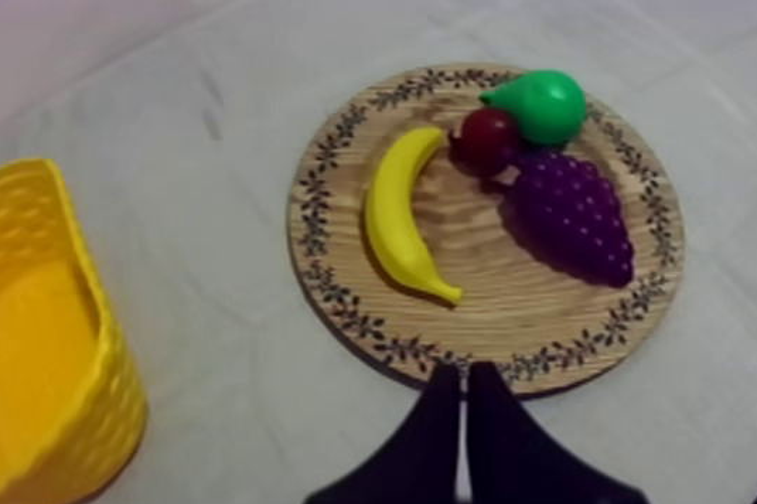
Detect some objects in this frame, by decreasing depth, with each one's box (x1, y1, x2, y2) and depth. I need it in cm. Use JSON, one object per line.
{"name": "green pear", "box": [481, 69, 586, 144], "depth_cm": 43.0}
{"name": "red cherry", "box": [451, 108, 521, 177], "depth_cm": 42.7}
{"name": "purple grape bunch", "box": [508, 150, 634, 287], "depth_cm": 39.2}
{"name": "round wooden plate", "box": [287, 64, 683, 396], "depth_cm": 38.7}
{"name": "yellow banana", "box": [365, 127, 463, 304], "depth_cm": 38.2}

